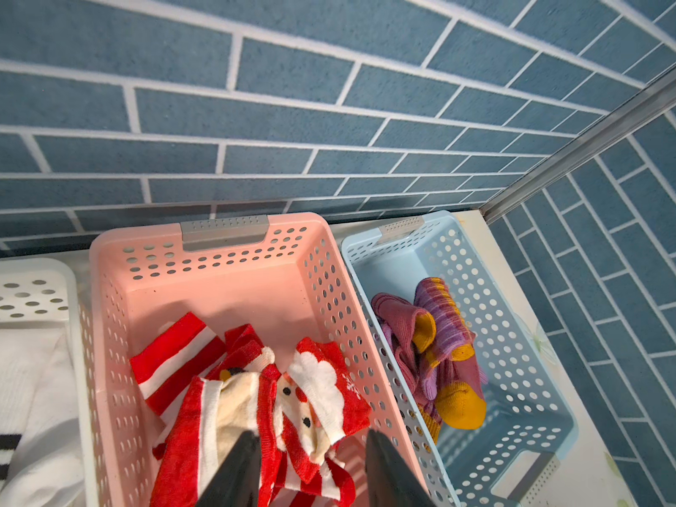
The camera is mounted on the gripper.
- How far is the blue basket @ 414,249 from the end effector fingertips?
- I'd put it at 0.413 metres.
- Compute the lateral displacement of the pink basket @ 257,270 from the center of the fingertips.
- For the pink basket @ 257,270: 0.068 metres to the left.
- Forward distance along the approach axis, fingertips to the pink basket @ 257,270?
- Still 0.243 metres.
